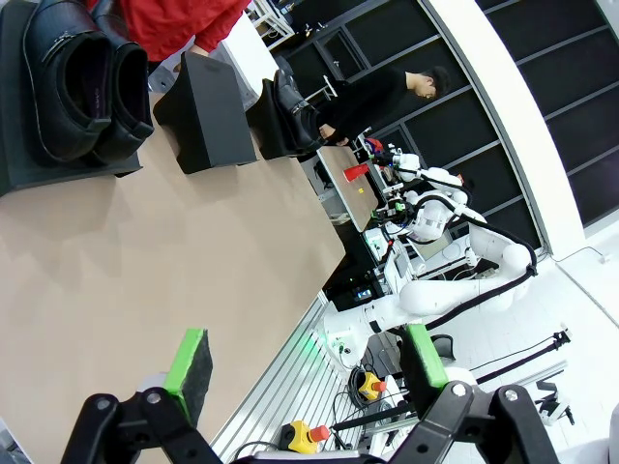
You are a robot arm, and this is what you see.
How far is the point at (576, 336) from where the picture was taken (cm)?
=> 219.9
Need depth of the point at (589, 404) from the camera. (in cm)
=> 157.0
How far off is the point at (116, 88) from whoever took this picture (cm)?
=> 31.5
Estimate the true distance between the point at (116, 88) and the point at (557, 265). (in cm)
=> 432.0
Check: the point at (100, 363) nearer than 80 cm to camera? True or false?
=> True.
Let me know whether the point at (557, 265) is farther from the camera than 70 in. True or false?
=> True.
